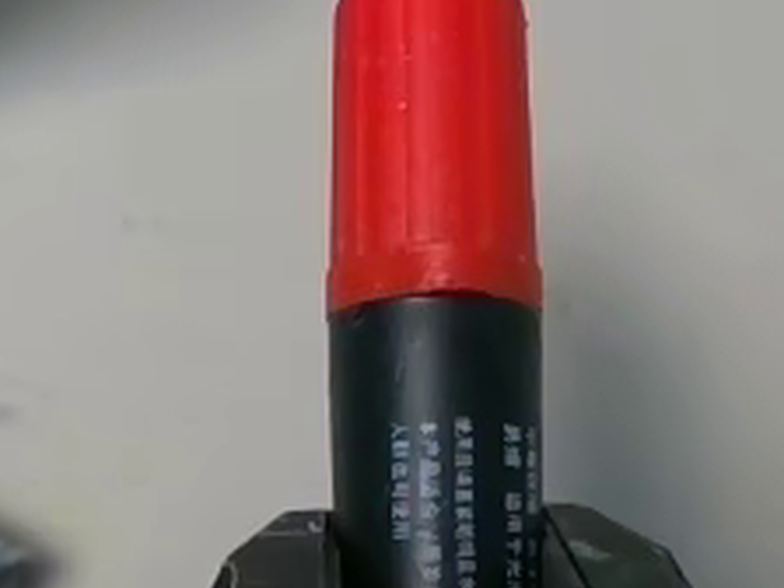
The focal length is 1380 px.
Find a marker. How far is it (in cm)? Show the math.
Position in the image: (435, 267)
Endpoints: (339, 536), (542, 534)
Size in the image = √((542 - 339)² + (536 - 534)²) = 203 px
Real size ≈ 1.7 cm
Depth = focal length · real size / size in the image = 1380 · 1.7 / 203 = 11.6 cm
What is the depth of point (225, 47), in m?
0.20
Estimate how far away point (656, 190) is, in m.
0.19
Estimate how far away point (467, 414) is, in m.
0.11
